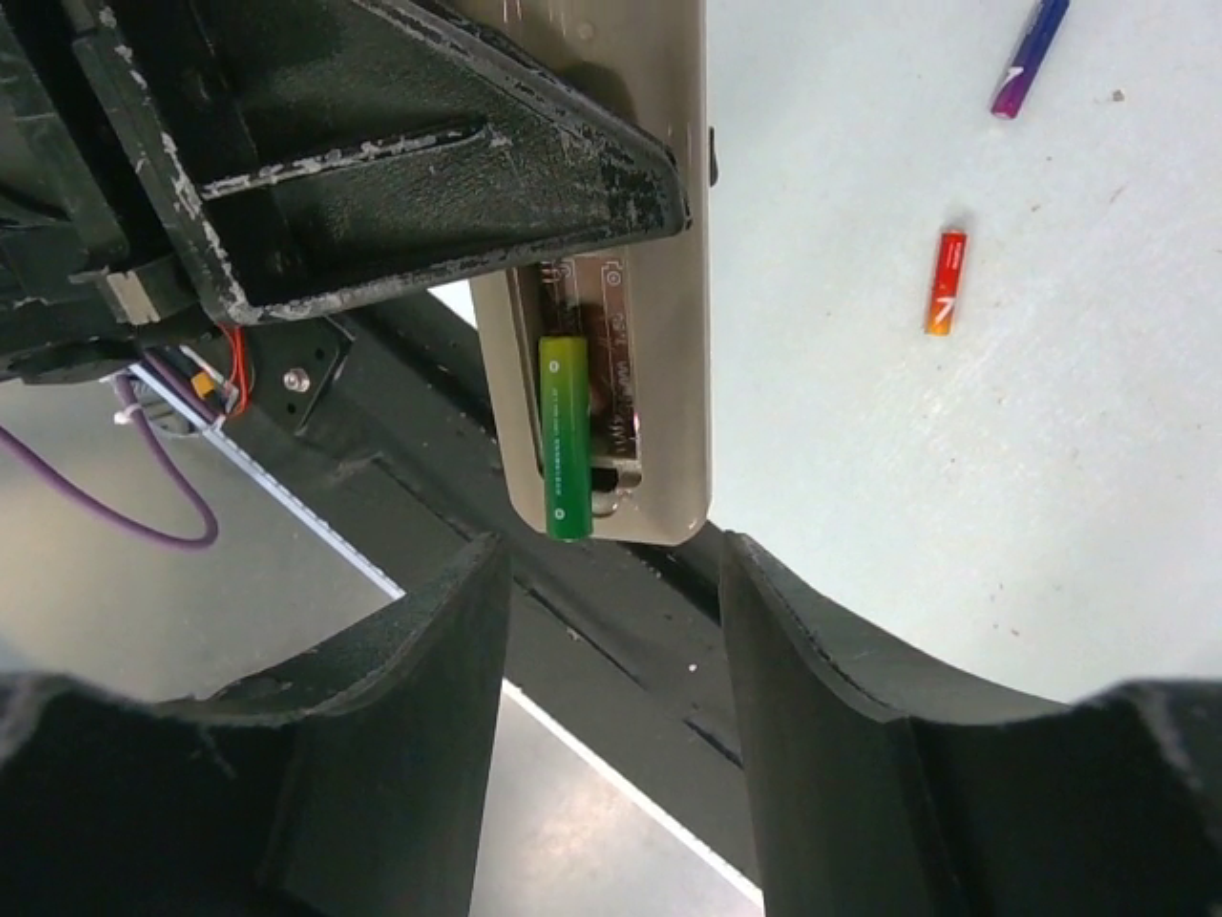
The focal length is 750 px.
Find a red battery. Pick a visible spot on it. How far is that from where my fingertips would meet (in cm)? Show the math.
Where the fingertips would meet: at (613, 548), depth ≈ 14.9 cm
Red battery: at (948, 276), depth ≈ 31.7 cm
Ahead = object depth − fingertip depth = 31.7 − 14.9 = 16.8 cm
Right of the fingertips ≈ 14.2 cm
Down from the fingertips ≈ -9.7 cm
Distance = √(ahead² + right² + down²) = √(16.8² + 14.2² + (-9.7)²) = 24.0 cm
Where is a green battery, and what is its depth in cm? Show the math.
Location: (562, 354)
Edges: (563, 336), (568, 539)
Apparent span = √((568 − 563)² + (539 − 336)²) = 203 px
Actual span ≈ 4.4 cm
Distance = focal length × actual span ÷ apparent span = 750 × 4.4 ÷ 203 = 16.3 cm
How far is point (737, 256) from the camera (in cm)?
34.6
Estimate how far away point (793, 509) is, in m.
0.374
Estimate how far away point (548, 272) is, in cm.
14.9
